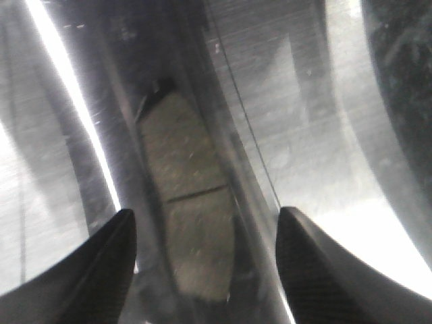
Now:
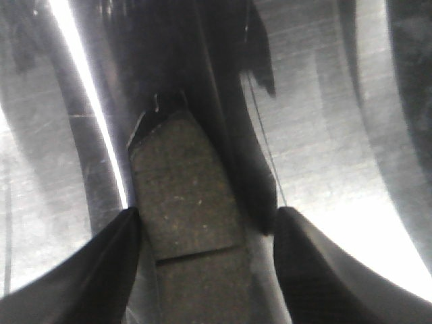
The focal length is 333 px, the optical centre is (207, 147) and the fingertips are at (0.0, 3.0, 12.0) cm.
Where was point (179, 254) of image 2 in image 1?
[178, 195]
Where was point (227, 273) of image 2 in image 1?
[215, 208]
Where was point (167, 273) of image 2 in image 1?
[170, 211]
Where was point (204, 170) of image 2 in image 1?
[192, 130]
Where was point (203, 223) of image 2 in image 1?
[194, 171]
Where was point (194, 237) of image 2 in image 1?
[189, 181]
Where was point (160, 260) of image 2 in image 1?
[165, 201]
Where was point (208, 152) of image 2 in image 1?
[194, 117]
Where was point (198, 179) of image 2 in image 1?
[189, 138]
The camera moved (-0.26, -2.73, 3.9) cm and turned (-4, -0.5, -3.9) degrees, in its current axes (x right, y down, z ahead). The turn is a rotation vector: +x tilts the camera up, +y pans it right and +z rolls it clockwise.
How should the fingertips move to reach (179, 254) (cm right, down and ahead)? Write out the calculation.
Same point in image 1: (178, 195)
Lens distortion: small
With the camera's turn undone = (178, 195) rotated by (4, 0.5, 3.9) degrees = (179, 169)
Disparity in y = 169 − 254 = -85 px
Pixels from centre = 169 − 147 = 22 px
Depth = (focal length × move down − pixels from centre × move ahead) ÷ disparity = (333 × (-2.73) − 22 × 3.9) ÷ (-85) = (-909.09 − 85.8) ÷ (-85) = -994.89 ÷ (-85) = 11.7 cm
Right of the camera = (x − centre x) × depth ÷ focal length = (179 − 207) × 11.7 ÷ 333 = -1.0 cm
Down from the camera = (y − centre y) × depth ÷ focal length = (254 − 147) × 11.7 ÷ 333 = 3.8 cm
From the fingertips = (right, down, depth) − fingertips = (-1.0, 3.8, 11.7) − (0.0, 3.0, 12.0) = (-1.0, 0.8, -0.3) cm
Between the fingers? yes
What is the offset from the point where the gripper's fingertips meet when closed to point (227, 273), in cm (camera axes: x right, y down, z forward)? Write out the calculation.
Same point in image 1: (215, 208)
Lens distortion: small
With the camera's turn undone = (215, 208) rotated by (4, 0.5, 3.9) degrees = (214, 185)
Disparity in y = 185 − 273 = -88 px
Pixels from centre = 185 − 147 = 38 px
Depth = (focal length × move down − pixels from centre × move ahead) ÷ disparity = (333 × (-2.73) − 38 × 3.9) ÷ (-88) = (-909.09 − 148.2) ÷ (-88) = -1057.29 ÷ (-88) = 12.0 cm
Right of the camera = (x − centre x) × depth ÷ focal length = (227 − 207) × 12.0 ÷ 333 = 0.7 cm
Down from the camera = (y − centre y) × depth ÷ focal length = (273 − 147) × 12.0 ÷ 333 = 4.5 cm
From the fingertips = (right, down, depth) − fingertips = (0.7, 4.5, 12.0) − (0.0, 3.0, 12.0) = (0.7, 1.5, 0.0) cm
Between the fingers? maybe
